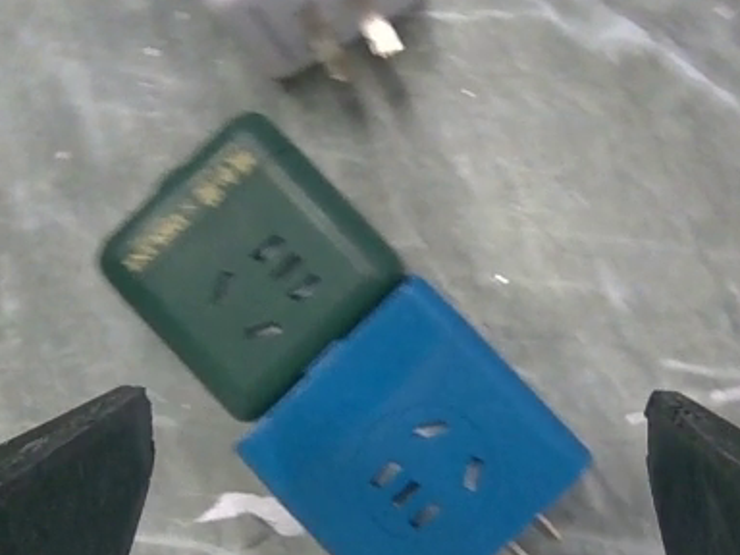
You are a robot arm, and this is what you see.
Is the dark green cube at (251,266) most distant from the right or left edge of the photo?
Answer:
right
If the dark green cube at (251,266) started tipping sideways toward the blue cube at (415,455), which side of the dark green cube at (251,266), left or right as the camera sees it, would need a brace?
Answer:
right
